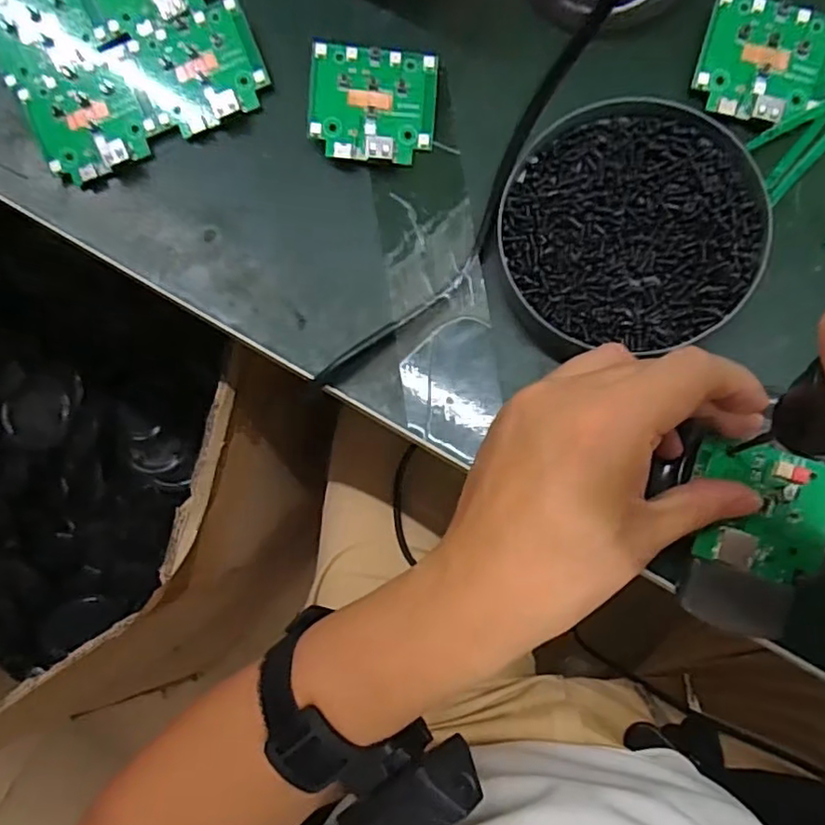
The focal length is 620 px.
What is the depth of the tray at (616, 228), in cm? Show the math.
Endpoints: (495, 228), (773, 228)
Physical size ≈ 12.4 cm
Size in the image = 773 − 495 = 278 px
Depth = focal length × physical size ÷ size in the image = 620 × 12.4 ÷ 278 = 27.7 cm
